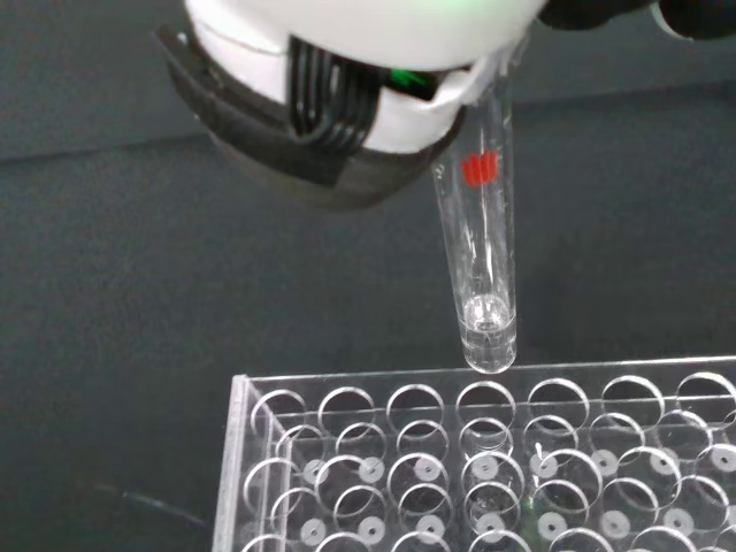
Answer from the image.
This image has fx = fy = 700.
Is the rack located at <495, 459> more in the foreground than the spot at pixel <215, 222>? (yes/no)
yes
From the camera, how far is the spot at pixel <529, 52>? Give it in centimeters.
41.9
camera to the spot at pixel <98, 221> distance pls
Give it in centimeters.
39.3
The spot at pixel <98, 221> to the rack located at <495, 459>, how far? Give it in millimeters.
250
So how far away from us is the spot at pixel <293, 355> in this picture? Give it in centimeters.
33.4
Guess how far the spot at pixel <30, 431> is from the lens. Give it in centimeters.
33.0
